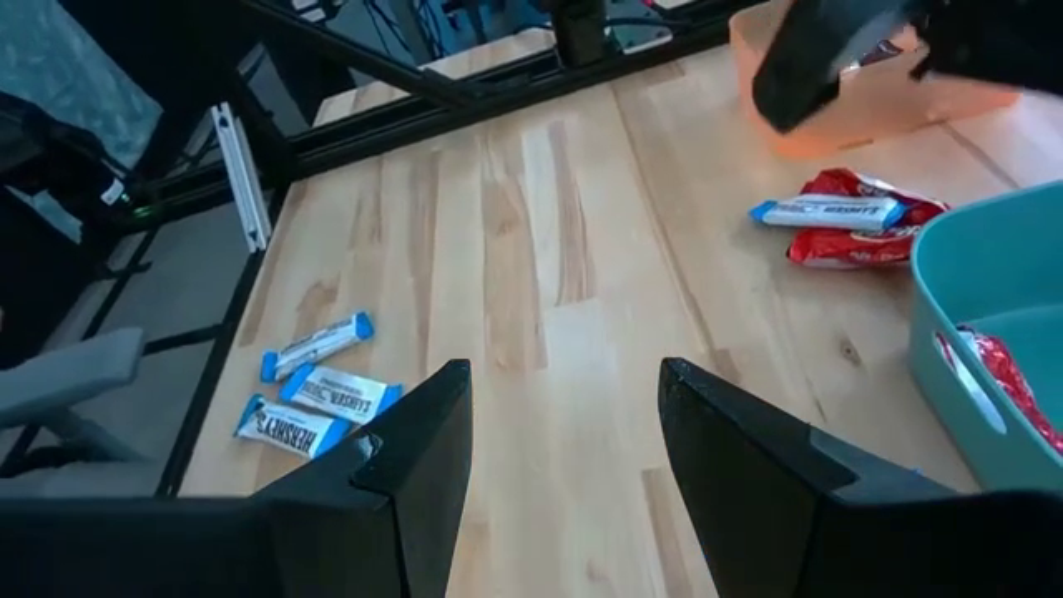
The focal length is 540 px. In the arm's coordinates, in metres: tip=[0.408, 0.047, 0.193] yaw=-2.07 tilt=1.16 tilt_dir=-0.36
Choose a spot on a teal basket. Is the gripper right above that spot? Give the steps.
Teal basket: at (987, 268)
Spot straight below the gripper: below the picture
Error right in the picture ≈ 0.176 m
Error up in the picture ≈ 0.129 m
Picture right, in the arm's axes = (cos(yaw), sin(yaw)) = (cos(-2.07), sin(-2.07)) = (-0.479, -0.878)
Picture up, in the arm's axes = (-sin(yaw), cos(yaw)) = (0.878, -0.479)
Move = error right × picture right + error up × picture up = 0.176 × (-0.479, -0.878) + 0.129 × (0.878, -0.479) = (0.029, -0.216) m
Target = tip + move = (0.408, 0.047) + (0.029, -0.216) = (0.437, -0.169) m
Distance to move = √(0.029² + (-0.216)²) = 0.218 m
Lined up (within 0.02 m)? 0.218 ≥ 0.02, so no
